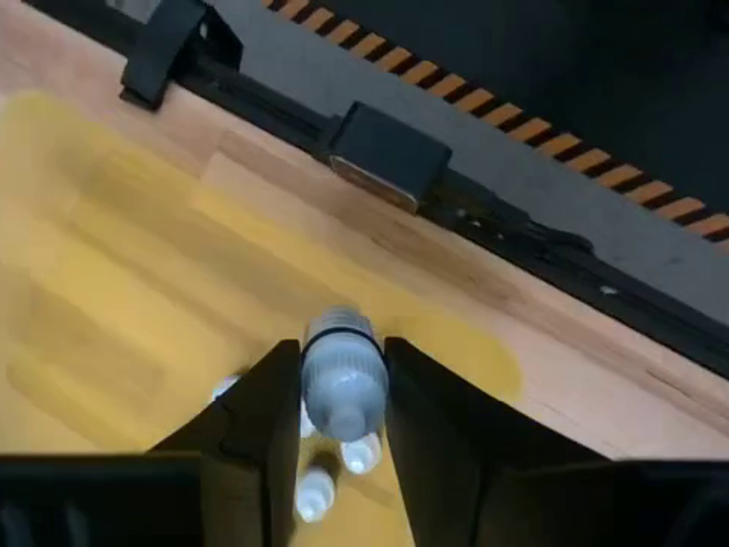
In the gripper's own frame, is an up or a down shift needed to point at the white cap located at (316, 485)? down
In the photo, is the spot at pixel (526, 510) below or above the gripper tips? below
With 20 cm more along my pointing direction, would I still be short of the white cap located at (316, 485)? no
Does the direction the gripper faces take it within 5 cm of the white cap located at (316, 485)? no
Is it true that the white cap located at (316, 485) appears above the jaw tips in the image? no
